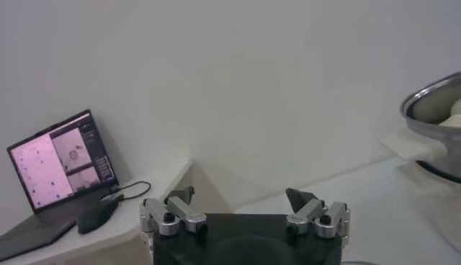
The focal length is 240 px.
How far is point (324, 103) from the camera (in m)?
0.628
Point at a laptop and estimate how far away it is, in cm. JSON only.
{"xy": [60, 158], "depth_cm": 75.5}
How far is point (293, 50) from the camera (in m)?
0.604
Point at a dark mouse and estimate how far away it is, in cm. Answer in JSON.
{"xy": [95, 216], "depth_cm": 47.8}
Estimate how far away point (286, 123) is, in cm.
65.6
